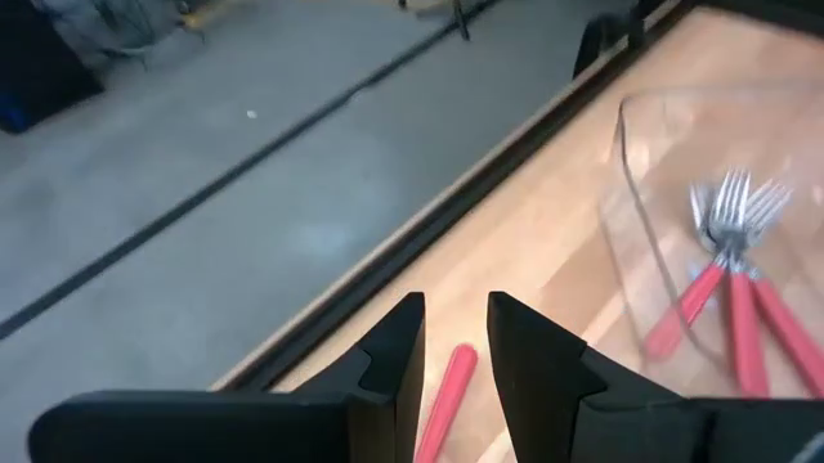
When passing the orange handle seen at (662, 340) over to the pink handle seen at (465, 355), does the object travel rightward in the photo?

no

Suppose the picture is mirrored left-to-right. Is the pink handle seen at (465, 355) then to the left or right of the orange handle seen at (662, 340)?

right

